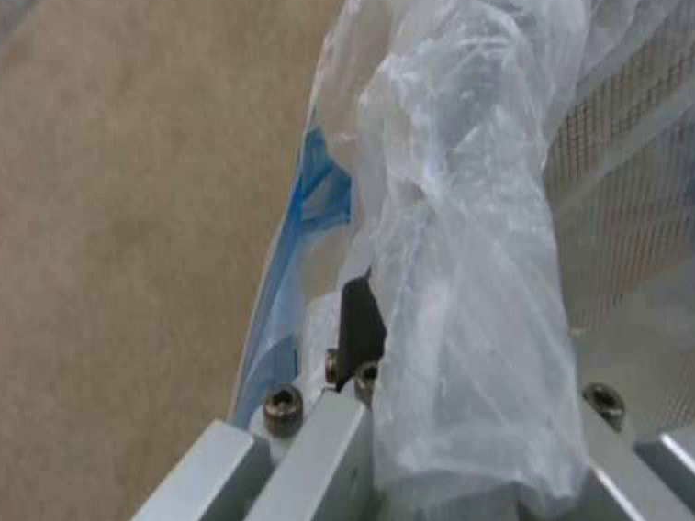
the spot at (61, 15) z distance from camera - 635 mm
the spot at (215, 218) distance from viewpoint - 529 mm
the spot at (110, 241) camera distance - 512 mm
